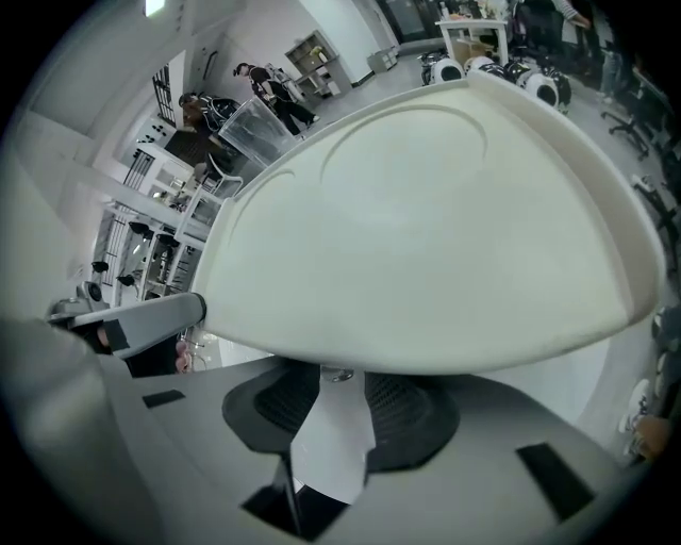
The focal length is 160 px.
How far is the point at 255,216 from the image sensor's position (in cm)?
11.6

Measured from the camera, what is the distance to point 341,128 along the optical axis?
90mm

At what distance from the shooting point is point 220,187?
54.88 inches

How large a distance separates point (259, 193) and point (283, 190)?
39 mm

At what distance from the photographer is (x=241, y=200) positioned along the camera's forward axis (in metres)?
0.15

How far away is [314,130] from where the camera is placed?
1907mm

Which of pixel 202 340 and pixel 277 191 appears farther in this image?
pixel 202 340

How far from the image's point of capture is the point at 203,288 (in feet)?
0.38

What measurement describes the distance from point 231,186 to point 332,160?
2081 mm

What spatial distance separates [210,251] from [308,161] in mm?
123

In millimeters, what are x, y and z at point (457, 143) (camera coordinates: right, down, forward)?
(78, -88, 79)

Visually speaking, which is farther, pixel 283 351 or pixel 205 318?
pixel 205 318

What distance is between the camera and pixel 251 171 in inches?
95.25

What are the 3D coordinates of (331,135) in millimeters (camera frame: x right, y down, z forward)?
(-9, -97, 95)

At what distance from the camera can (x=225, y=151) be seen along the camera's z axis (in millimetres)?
1277

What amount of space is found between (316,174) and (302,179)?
0.038 feet

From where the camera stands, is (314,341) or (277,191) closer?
(314,341)

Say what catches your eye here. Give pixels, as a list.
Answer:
- small metal drawer knob (338,376)
